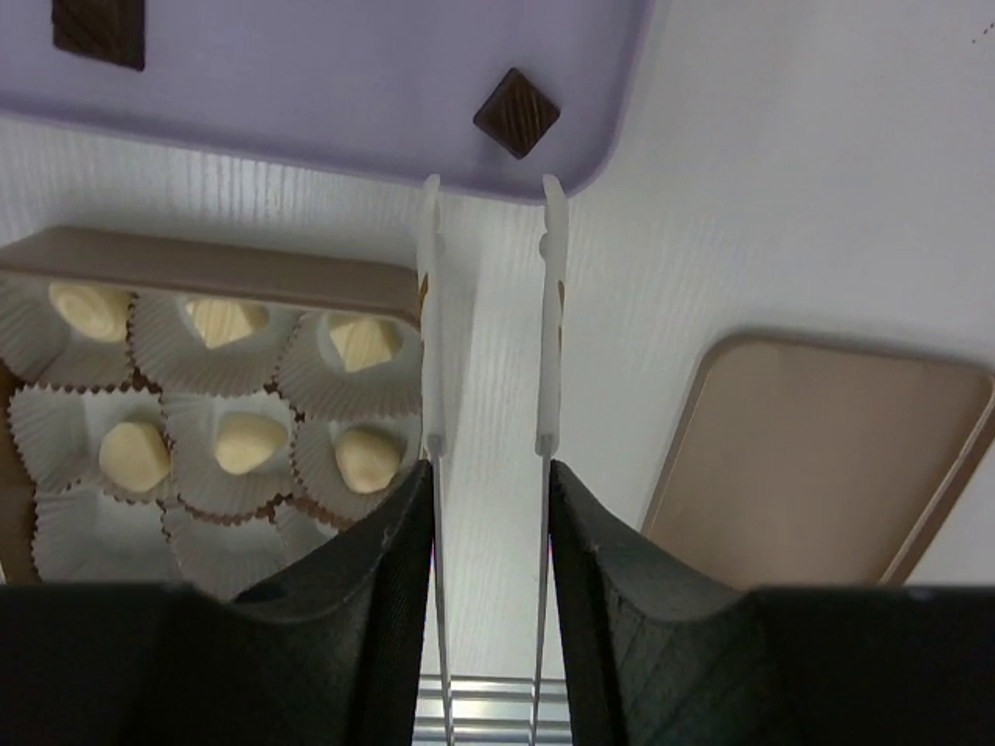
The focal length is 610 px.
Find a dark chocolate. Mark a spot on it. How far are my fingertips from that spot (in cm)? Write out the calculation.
Where the fingertips would meet: at (486, 459), depth ≈ 14.9 cm
Dark chocolate: at (516, 114), depth ≈ 24.2 cm
Forward = object depth − fingertip depth = 24.2 − 14.9 = 9.3 cm
Right of the fingertips ≈ 1.1 cm
Down from the fingertips ≈ -12.5 cm
Distance = √(forward² + right² + down²) = √(9.3² + 1.1² + (-12.5)²) = 15.6 cm
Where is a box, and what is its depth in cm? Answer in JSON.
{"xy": [204, 257], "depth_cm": 25.3}
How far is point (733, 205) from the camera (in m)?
0.281
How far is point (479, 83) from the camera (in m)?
0.247
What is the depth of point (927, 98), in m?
0.265
